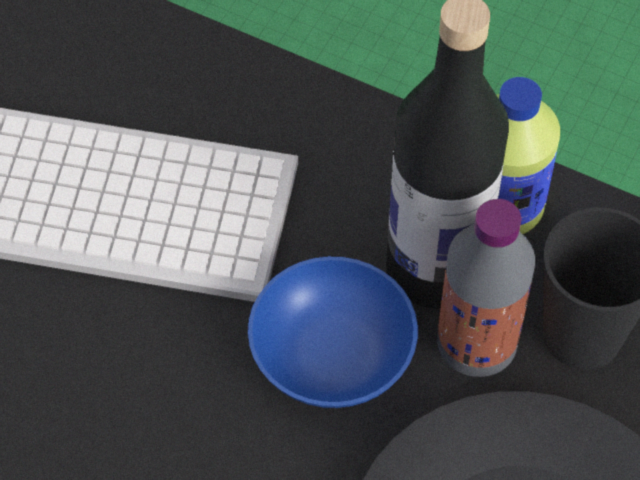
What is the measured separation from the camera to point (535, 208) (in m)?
1.268

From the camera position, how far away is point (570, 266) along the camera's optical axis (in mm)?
1216

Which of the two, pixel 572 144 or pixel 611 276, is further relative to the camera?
pixel 572 144

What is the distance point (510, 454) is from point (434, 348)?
102mm

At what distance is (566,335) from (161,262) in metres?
0.307

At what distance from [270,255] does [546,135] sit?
0.227m

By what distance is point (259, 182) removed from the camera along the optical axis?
1.296 meters

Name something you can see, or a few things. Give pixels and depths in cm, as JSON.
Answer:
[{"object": "keyboard", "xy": [141, 204], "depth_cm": 128.5}, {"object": "bottle", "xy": [444, 155], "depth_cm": 109.3}]

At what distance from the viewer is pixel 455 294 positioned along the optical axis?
3.764ft

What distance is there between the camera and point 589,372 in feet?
4.032

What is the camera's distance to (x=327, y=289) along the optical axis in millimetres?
1250

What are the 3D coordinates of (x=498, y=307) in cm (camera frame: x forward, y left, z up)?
(113.9, -12.2, -4.6)

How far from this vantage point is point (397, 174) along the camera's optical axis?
1146 millimetres

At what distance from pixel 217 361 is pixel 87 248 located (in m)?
0.134

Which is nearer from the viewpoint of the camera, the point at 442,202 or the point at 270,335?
the point at 442,202

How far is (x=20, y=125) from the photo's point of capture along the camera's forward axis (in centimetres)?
132.4

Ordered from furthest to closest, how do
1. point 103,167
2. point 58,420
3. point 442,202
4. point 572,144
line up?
point 572,144, point 103,167, point 58,420, point 442,202

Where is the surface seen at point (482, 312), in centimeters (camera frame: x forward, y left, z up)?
(114.5, -11.2, -5.0)
